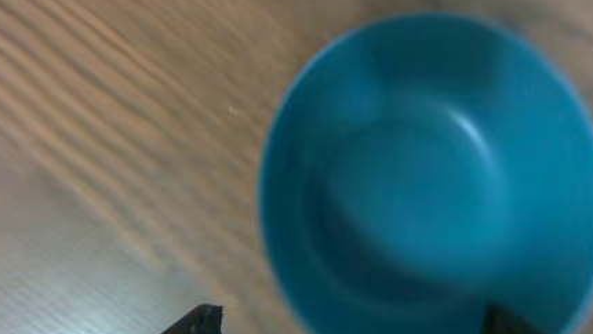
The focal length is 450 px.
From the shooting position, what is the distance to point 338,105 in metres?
0.231

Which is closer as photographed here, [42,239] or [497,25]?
[42,239]

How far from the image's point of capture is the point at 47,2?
231 millimetres

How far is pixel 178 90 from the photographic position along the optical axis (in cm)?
23.7

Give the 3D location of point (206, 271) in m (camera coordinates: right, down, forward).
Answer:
(-0.044, 0.052, 0.229)

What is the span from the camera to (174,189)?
0.231m

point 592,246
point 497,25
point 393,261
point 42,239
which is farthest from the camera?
point 497,25

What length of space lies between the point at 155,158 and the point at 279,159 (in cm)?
6.7

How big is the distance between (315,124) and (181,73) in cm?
7.4

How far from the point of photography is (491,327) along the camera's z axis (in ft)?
0.273

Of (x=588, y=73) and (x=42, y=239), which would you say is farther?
(x=588, y=73)

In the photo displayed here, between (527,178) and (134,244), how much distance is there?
0.680 ft

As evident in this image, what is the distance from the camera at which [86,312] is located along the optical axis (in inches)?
8.63

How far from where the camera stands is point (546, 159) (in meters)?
0.221

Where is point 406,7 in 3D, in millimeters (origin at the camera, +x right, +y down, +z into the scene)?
(65, -95, 260)

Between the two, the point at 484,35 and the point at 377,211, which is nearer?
the point at 484,35

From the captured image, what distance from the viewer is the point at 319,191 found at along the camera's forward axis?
0.238 metres

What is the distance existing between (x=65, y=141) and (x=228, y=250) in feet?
0.308

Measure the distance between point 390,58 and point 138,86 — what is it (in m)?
0.128

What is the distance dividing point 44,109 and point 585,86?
31.4 cm

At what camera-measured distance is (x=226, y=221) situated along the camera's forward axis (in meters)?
0.233

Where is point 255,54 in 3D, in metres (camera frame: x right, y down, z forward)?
(-0.021, -0.060, 0.244)

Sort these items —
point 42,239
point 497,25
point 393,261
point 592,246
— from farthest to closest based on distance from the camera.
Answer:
point 497,25 > point 393,261 > point 42,239 > point 592,246
